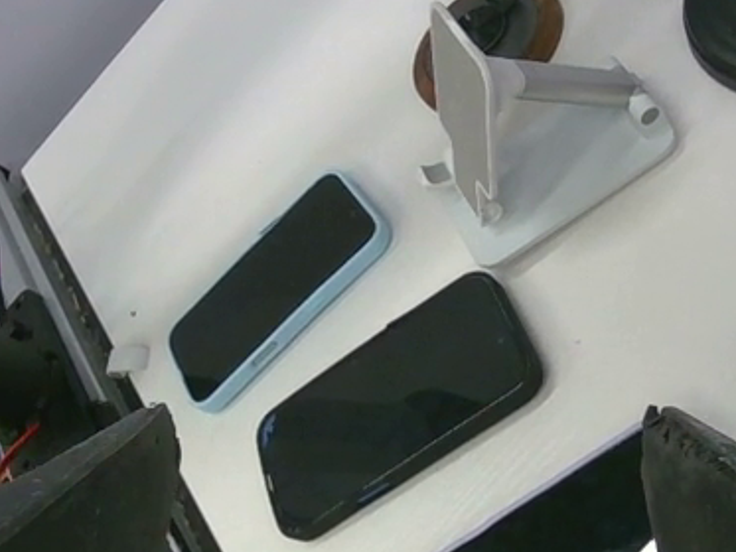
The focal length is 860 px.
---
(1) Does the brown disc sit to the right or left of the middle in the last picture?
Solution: right
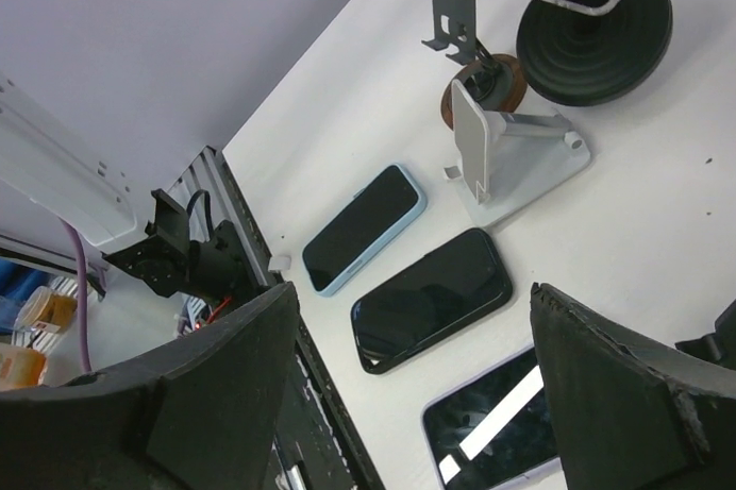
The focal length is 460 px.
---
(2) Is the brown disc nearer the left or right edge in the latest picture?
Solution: right
